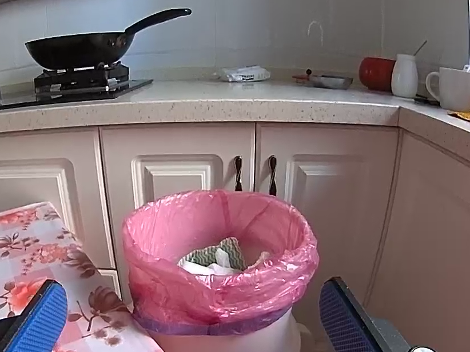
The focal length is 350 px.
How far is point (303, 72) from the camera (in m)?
1.079
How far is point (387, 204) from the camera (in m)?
0.670
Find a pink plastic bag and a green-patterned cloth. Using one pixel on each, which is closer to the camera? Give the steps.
Pink plastic bag: pixel (174, 302), depth: about 35.7 cm
Green-patterned cloth: pixel (206, 256), depth: about 53.0 cm
Comparison: 35.7 < 53.0
Closer to the camera: pink plastic bag
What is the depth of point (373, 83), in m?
0.871
